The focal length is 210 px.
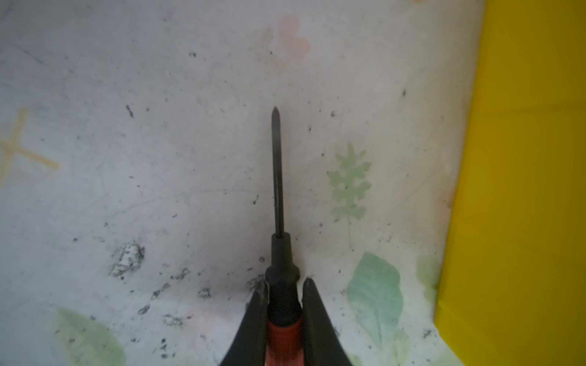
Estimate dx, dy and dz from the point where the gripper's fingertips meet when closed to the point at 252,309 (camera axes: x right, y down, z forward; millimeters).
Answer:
(-11, -9, -24)

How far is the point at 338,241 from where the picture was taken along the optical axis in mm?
101

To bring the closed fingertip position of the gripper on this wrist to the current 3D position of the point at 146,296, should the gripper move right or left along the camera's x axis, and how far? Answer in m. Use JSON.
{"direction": "left", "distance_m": 0.063}

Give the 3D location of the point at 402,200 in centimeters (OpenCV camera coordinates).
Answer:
(5.7, 1.1, 10.1)

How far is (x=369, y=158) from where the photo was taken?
0.315 ft

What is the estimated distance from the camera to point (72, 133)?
8.1 centimetres

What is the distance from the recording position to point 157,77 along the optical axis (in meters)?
0.082

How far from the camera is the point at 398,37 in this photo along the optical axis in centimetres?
9.0

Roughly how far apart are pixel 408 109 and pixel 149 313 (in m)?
0.149

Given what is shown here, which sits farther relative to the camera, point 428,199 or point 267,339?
point 428,199

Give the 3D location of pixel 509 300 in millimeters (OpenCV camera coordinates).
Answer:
(82, 43, 76)

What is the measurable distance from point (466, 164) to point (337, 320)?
96 mm

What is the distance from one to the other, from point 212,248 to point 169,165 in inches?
1.54

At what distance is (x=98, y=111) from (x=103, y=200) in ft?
0.112

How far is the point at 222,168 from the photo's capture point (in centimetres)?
9.0

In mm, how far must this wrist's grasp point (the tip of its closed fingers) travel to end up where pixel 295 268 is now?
17

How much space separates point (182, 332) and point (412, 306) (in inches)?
4.65

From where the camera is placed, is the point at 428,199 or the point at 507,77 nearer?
the point at 507,77

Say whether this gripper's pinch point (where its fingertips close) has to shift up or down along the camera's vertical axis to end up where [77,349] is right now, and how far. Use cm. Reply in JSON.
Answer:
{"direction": "down", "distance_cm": 2.3}

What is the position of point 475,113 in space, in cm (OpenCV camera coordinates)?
(8.5, -2.7, 9.3)

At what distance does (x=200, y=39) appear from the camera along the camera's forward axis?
0.270ft

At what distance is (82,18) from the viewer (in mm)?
77

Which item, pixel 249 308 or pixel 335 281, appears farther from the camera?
pixel 335 281

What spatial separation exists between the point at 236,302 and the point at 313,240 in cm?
4.7

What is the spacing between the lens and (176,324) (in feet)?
0.319
